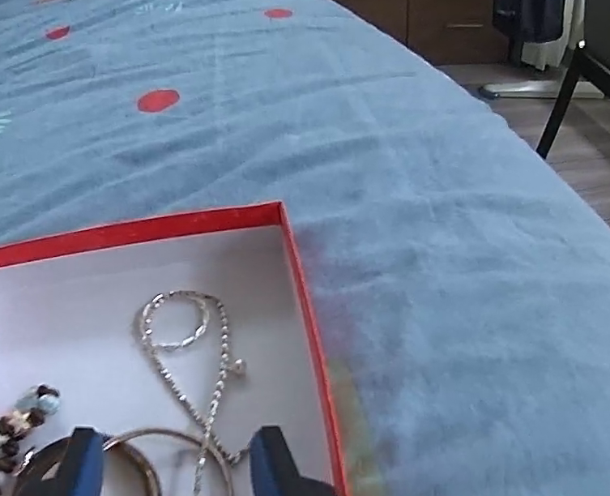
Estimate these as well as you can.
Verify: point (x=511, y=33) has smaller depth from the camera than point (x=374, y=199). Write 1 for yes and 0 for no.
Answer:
0
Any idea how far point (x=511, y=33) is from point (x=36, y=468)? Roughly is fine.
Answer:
Around 167 centimetres
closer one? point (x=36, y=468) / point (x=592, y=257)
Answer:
Point (x=36, y=468)
